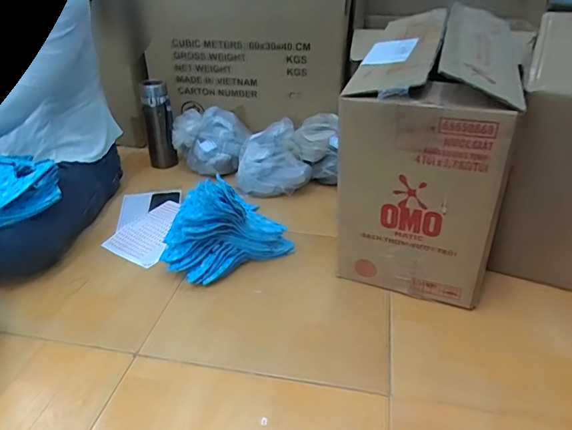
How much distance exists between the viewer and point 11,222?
2.618 feet

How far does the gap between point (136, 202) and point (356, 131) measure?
26.08 inches

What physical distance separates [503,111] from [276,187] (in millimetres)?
644

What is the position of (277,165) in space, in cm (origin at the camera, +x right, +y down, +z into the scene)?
(-2.1, -12.5, 112.6)

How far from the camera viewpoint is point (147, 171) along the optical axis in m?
1.318

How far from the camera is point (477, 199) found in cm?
66.3

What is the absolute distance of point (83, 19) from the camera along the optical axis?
100.9 cm

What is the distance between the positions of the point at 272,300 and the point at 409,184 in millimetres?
333

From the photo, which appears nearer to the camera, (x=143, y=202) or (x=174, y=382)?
(x=174, y=382)

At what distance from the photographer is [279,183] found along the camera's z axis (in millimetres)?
1137

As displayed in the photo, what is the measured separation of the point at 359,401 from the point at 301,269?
313 mm

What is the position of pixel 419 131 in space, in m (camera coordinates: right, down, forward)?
(0.194, -0.121, 0.639)

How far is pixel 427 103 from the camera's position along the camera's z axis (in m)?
0.610

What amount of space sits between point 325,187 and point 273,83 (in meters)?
0.377

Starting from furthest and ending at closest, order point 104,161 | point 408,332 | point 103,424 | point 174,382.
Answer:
point 104,161 > point 408,332 > point 174,382 > point 103,424

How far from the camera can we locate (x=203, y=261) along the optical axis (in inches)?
34.13

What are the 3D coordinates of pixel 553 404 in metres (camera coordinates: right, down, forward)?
(0.379, 0.269, 0.626)

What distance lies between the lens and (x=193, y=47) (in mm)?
1311

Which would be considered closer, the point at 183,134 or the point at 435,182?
the point at 435,182

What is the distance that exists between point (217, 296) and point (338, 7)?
2.701ft

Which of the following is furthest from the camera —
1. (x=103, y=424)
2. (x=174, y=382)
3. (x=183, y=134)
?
(x=183, y=134)

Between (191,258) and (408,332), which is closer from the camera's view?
(408,332)

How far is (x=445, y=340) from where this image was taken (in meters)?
0.742
